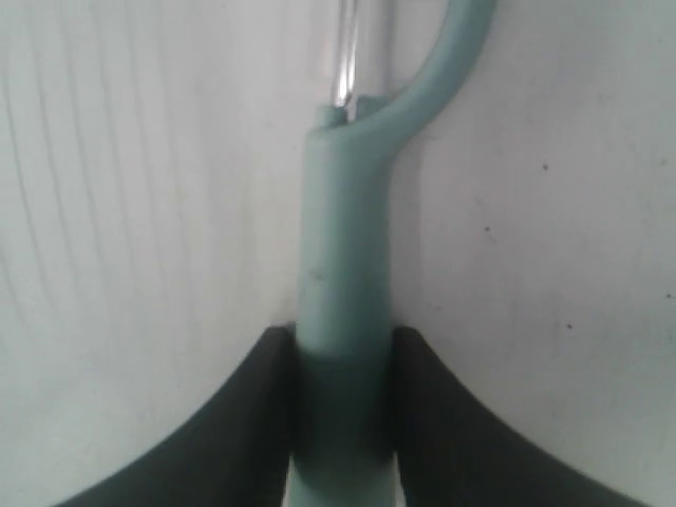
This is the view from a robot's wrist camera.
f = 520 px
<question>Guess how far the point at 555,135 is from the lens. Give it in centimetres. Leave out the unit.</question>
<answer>10.7</answer>
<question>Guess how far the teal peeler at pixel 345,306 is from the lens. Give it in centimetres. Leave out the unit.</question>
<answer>10.8</answer>
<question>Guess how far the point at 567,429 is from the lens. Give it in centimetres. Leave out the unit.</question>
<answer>12.6</answer>
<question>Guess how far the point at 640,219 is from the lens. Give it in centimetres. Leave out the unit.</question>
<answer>11.2</answer>
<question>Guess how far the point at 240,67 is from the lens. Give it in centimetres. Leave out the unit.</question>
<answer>10.3</answer>
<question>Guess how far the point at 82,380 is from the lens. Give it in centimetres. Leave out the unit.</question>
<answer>12.1</answer>
